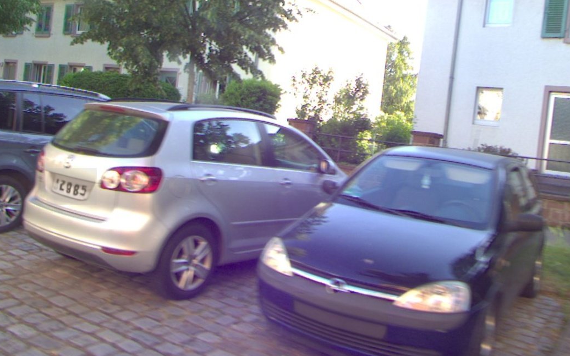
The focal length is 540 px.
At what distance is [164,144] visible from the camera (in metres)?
4.38

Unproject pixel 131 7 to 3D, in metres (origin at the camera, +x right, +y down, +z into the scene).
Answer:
(-2.75, -2.96, 9.78)

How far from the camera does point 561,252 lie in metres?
7.48

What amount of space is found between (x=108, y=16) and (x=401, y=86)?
29.4 meters

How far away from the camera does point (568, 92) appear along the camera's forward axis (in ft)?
45.3

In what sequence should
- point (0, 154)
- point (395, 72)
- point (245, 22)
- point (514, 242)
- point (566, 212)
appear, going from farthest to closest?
point (395, 72)
point (245, 22)
point (566, 212)
point (0, 154)
point (514, 242)

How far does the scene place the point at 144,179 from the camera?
13.9 feet

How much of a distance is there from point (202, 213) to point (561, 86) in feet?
41.1

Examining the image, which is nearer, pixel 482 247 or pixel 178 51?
pixel 482 247

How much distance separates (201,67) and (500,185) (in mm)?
7695

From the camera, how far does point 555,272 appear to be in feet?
20.9

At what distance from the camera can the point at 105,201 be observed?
4274 mm

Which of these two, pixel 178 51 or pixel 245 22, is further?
pixel 245 22

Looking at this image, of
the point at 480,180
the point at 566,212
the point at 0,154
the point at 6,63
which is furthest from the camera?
the point at 6,63

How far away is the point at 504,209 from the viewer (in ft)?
13.4

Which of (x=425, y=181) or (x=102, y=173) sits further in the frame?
(x=425, y=181)

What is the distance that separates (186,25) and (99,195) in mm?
7652

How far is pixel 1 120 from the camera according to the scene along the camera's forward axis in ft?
21.0

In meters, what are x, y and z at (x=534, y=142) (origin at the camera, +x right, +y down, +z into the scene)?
(6.72, -0.93, 14.26)

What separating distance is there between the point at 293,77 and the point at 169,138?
12774 mm

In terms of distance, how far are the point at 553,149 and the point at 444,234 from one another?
12098 millimetres

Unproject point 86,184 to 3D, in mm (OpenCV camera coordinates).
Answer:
(-1581, 47, 4439)

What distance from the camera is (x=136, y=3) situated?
984cm
